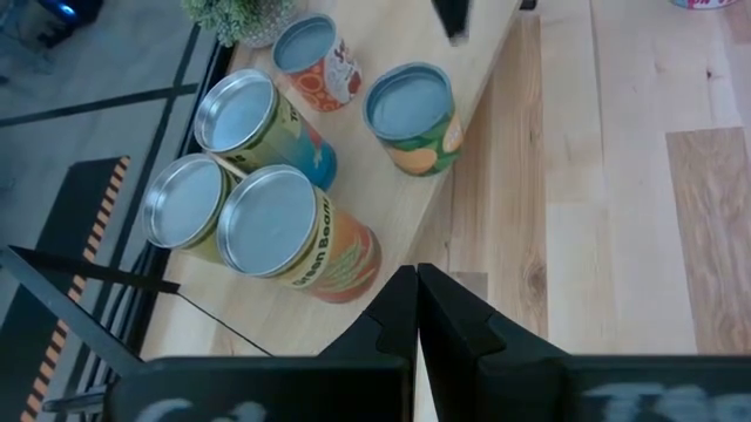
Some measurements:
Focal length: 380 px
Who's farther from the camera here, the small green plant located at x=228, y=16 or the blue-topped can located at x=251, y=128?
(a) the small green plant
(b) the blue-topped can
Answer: a
